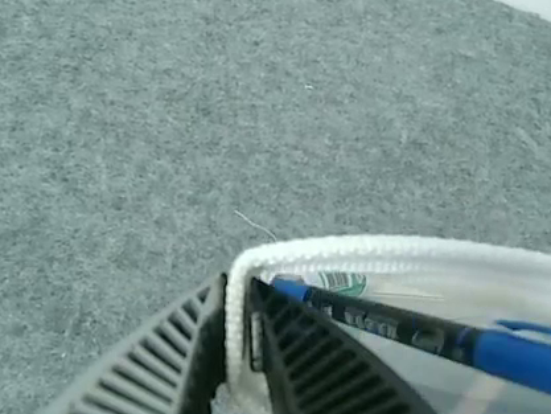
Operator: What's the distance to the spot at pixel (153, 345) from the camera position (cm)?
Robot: The distance from the camera to the spot at pixel (153, 345) is 11.0 cm.
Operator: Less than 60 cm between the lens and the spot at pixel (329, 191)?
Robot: Yes.
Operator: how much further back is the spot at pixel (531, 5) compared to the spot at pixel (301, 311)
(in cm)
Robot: Along the optical axis, the spot at pixel (531, 5) is offset behind the spot at pixel (301, 311) by 30.5 cm.
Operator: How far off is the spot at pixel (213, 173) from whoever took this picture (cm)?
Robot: The estimated depth of the spot at pixel (213, 173) from the camera is 33.3 cm.
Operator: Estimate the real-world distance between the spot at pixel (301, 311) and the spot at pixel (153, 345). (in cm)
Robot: The actual distance between the spot at pixel (301, 311) and the spot at pixel (153, 345) is close to 3.0 cm.
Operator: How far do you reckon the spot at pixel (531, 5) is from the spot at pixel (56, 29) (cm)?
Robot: The direct distance between the spot at pixel (531, 5) and the spot at pixel (56, 29) works out to 32.1 cm.
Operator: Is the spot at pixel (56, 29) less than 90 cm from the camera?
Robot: Yes.
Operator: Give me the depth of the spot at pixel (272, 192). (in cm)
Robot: The camera sees the spot at pixel (272, 192) at a depth of 33.1 cm.
